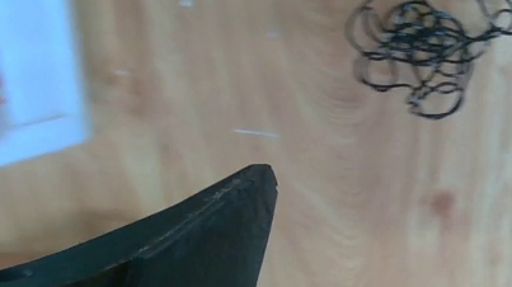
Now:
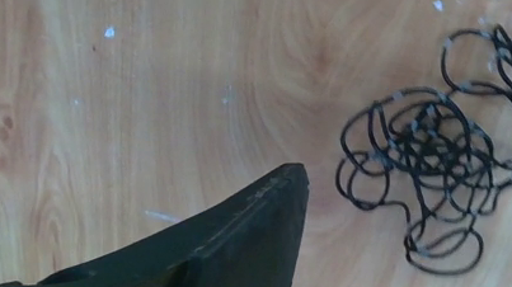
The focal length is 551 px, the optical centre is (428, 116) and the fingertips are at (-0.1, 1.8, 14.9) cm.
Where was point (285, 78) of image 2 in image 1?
[307, 9]
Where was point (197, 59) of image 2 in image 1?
[246, 9]
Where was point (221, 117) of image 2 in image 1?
[270, 49]
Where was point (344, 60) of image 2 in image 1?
out of view
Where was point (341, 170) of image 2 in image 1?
[357, 67]
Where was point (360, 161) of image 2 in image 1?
[370, 59]
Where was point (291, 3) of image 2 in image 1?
out of view
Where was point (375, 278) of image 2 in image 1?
[406, 152]
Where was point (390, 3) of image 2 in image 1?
out of view
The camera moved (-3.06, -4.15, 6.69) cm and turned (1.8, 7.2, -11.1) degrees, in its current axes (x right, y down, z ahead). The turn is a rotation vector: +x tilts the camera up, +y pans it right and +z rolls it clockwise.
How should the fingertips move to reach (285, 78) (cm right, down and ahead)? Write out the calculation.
In image 1: (307, 9)
Lens distortion: small
Without the rotation = (307, 9) rotated by (-1.8, -7.2, 11.1) degrees = (256, -5)
Shift in y = -5 - 78 = -83 px
Pixels from centre = -5 - 116 = -121 px
Depth = (focal length * move down - pixels from centre * move ahead) / shift = (551 * (-4.15) - (-121) * 6.69) / (-83) = (-2286.65 - (-809.49)) / (-83) = -1477.16 / (-83) = 17.8 cm
Right of the camera = (x - centre x) * depth / focal length = (285 - 428) * 17.8 / 551 = -4.6 cm
Down from the camera = (y - centre y) * depth / focal length = (78 - 116) * 17.8 / 551 = -1.2 cm
From the fingertips = (right, down, depth) - fingertips = (-4.6, -1.2, 17.8) - (-0.1, 1.8, 14.9) = (-4.5, -3.0, 2.9) cm
Between the fingers? no
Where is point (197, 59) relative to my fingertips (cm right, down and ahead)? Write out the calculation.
In image 1: (246, 9)
Lens distortion: small
Without the rotation = (246, 9) rotated by (-1.8, -7.2, 11.1) degrees = (191, -19)
Shift in y = -19 - 59 = -78 px
Pixels from centre = -19 - 116 = -135 px
Depth = (focal length * move down - pixels from centre * move ahead) / shift = (551 * (-4.15) - (-135) * 6.69) / (-78) = (-2286.65 - (-903.15)) / (-78) = -1383.5 / (-78) = 17.7 cm
Right of the camera = (x - centre x) * depth / focal length = (197 - 428) * 17.7 / 551 = -7.4 cm
Down from the camera = (y - centre y) * depth / focal length = (59 - 116) * 17.7 / 551 = -1.8 cm
From the fingertips = (right, down, depth) - fingertips = (-7.4, -1.8, 17.7) - (-0.1, 1.8, 14.9) = (-7.3, -3.6, 2.8) cm
Between the fingers? no
